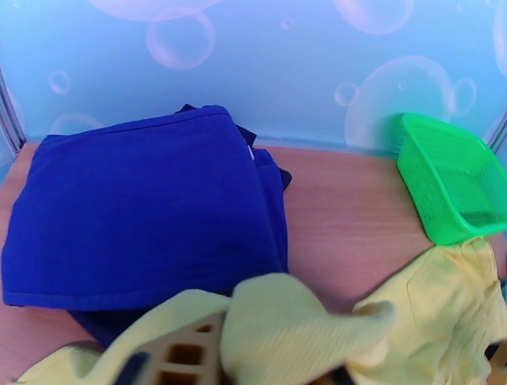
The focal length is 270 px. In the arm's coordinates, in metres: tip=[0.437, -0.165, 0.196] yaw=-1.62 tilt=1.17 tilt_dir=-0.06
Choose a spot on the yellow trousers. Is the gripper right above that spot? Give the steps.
Yellow trousers: pixel (284, 329)
Where the gripper would land: (232, 359)
Gap right in the image ≈ 0.009 m
Gap up in the image ≈ -0.007 m, after correcting for the viewing angle (in raw pixels, the point is above the landing spot)
Image right, in the arm's axes = (cos(yaw), sin(yaw)) = (cos(-1.62), sin(-1.62)) = (-0.049, -0.999)
Image up, in the arm's axes = (-sin(yaw), cos(yaw)) = (0.999, -0.049)
Move = gap right × image right + gap up × image up = 0.009 × (-0.049, -0.999) + (-0.007) × (0.999, -0.049) = (-0.007, -0.009) m
New position = tip + move = (0.437, -0.165) + (-0.007, -0.009) = (0.430, -0.174) m
Length of the move = √((-0.007)² + (-0.009)²) = 0.011 m
Lined up (within 0.02 m)? 0.011 < 0.02, so yes
